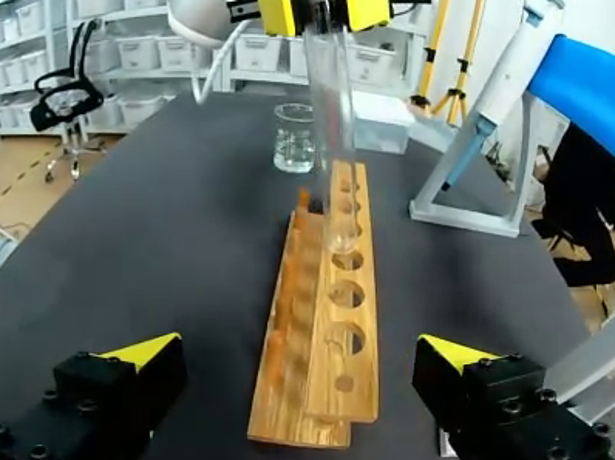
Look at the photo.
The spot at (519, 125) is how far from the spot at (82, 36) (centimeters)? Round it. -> 326 centimeters
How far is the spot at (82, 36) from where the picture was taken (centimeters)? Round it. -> 135 centimeters
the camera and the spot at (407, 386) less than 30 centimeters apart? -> yes
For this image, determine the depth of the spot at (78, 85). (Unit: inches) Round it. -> 53 inches
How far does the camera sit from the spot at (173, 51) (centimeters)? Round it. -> 159 centimeters
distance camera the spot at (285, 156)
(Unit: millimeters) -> 437 millimeters
